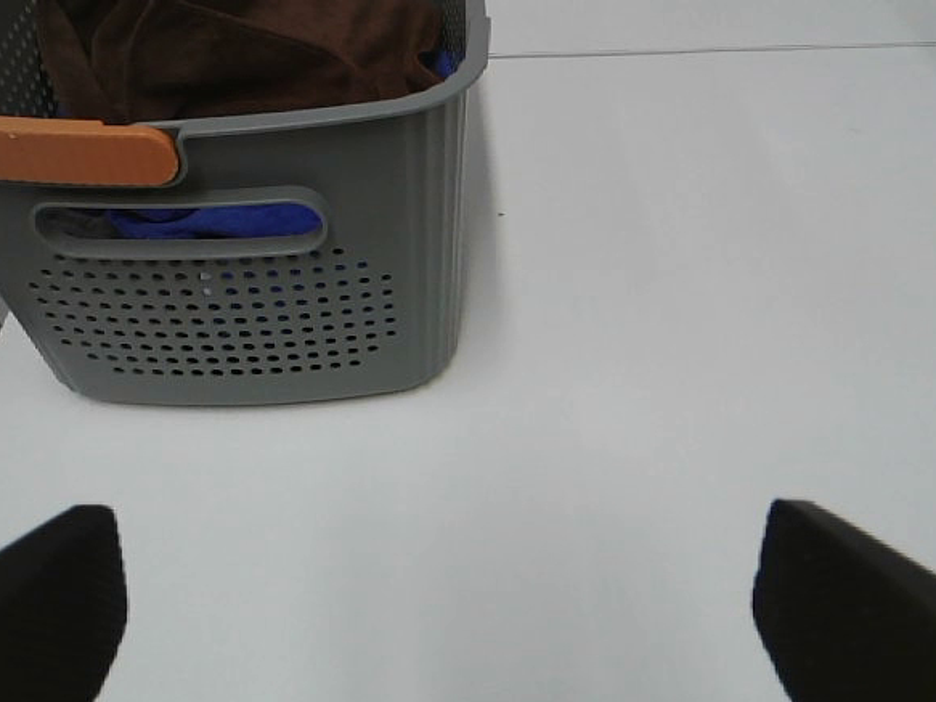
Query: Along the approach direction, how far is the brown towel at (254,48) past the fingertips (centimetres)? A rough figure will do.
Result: About 39 centimetres, forward only.
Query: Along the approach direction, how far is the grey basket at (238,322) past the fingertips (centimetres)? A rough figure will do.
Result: About 27 centimetres, forward only.
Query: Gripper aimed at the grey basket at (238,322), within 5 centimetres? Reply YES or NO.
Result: NO
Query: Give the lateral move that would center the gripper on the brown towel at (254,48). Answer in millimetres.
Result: I'd say 102 millimetres left.
